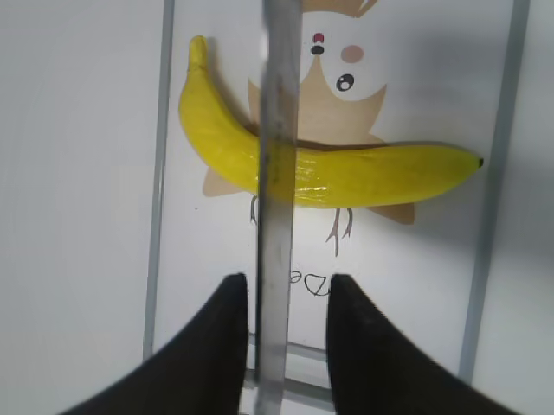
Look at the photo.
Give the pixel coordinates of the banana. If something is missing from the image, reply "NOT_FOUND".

(363, 173)

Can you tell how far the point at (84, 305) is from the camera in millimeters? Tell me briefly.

About 346 mm.

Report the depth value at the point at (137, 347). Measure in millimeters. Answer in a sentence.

It's about 335 mm away.

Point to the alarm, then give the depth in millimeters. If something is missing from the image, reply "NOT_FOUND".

NOT_FOUND

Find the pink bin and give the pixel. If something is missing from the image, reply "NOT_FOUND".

NOT_FOUND

